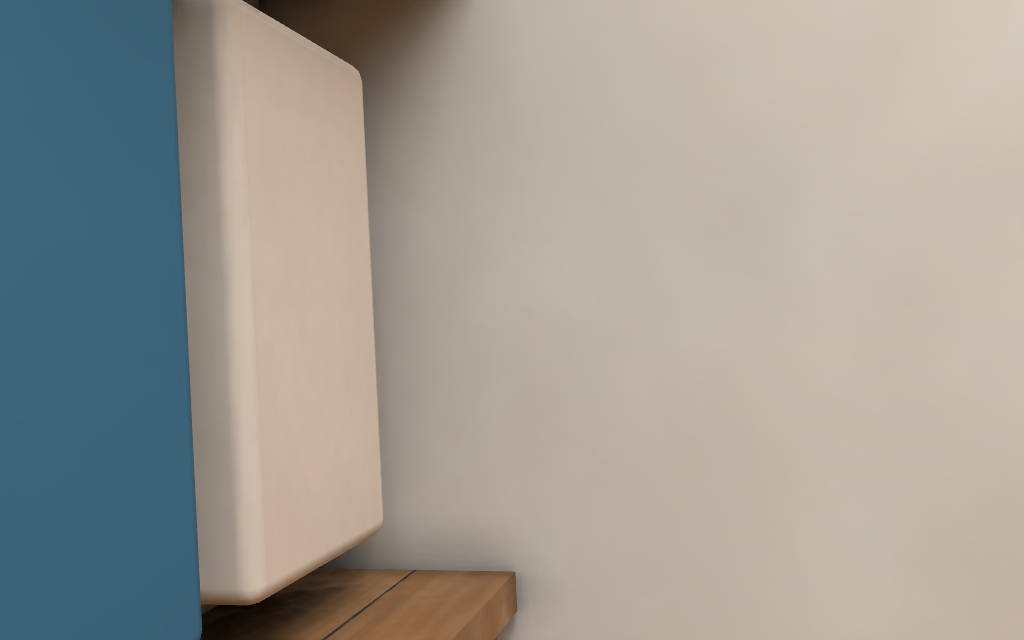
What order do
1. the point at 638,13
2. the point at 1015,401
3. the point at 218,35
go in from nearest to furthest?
1. the point at 218,35
2. the point at 1015,401
3. the point at 638,13

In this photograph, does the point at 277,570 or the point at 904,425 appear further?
the point at 904,425

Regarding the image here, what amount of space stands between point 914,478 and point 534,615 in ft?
0.953

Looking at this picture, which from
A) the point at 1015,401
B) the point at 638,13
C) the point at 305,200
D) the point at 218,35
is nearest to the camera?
the point at 218,35

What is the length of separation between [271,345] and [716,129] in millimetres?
351

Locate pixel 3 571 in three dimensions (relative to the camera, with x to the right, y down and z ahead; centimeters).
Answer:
(-17.7, 8.8, 33.7)

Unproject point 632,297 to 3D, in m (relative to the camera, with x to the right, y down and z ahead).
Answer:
(0.088, -0.016, 0.708)

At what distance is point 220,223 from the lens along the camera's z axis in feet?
1.718

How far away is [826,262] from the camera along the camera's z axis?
2.212ft

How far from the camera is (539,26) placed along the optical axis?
723mm

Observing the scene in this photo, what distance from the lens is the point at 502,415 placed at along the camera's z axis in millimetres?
734

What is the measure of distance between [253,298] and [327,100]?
170mm

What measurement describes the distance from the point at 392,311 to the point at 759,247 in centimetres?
28.1

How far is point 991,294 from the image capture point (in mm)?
648

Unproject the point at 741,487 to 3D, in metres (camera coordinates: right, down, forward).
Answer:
(0.164, 0.120, 0.690)

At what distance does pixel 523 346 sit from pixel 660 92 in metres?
0.212

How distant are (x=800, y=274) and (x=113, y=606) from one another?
48.6cm

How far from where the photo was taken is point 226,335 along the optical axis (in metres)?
0.523

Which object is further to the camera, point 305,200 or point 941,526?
point 941,526

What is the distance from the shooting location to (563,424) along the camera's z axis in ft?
2.369

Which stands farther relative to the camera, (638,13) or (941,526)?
(638,13)

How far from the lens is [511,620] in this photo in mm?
734

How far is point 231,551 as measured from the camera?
524 mm
